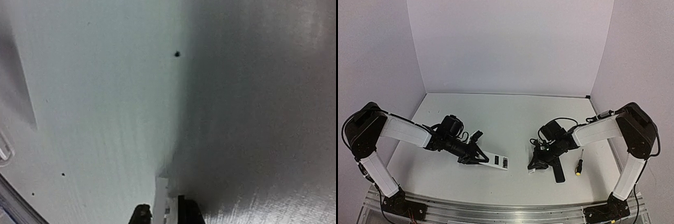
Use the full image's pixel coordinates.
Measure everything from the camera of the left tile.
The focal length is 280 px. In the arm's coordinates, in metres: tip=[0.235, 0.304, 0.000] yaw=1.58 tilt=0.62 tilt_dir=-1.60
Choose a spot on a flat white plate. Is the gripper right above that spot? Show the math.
Flat white plate: pixel (163, 203)
Going straight down, the gripper lands at: (174, 204)
Offset right in the picture ≈ 0.001 m
Offset up in the picture ≈ 0.010 m
Picture right, in the arm's axes = (cos(yaw), sin(yaw)) = (cos(1.58), sin(1.58)) = (-0.009, 1.000)
Picture up, in the arm's axes = (-sin(yaw), cos(yaw)) = (-1.000, -0.009)
Move = offset right × picture right + offset up × picture up = 0.001 × (-0.009, 1.000) + 0.010 × (-1.000, -0.009) = (-0.010, 0.001) m
Goal = tip + move = (0.235, 0.304) + (-0.010, 0.001) = (0.225, 0.305) m
Distance to move = √((-0.010)² + 0.001²) = 0.010 m
Lined up (within 0.02 m)? 0.010 < 0.02, so yes
